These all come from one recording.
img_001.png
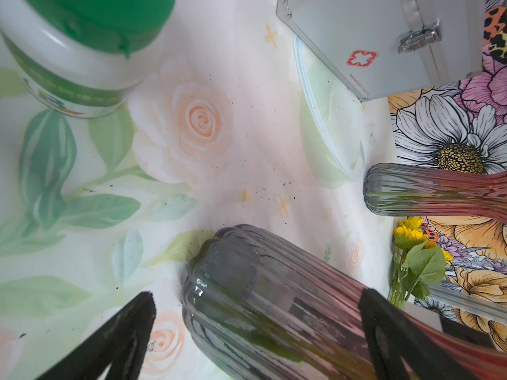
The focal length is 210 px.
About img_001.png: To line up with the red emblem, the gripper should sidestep right.
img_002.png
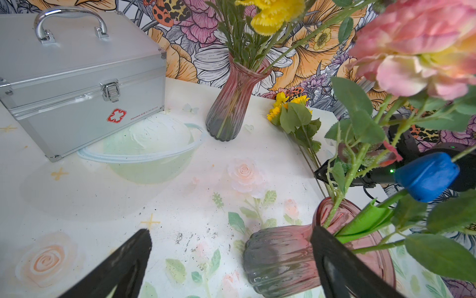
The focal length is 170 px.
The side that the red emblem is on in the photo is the left.
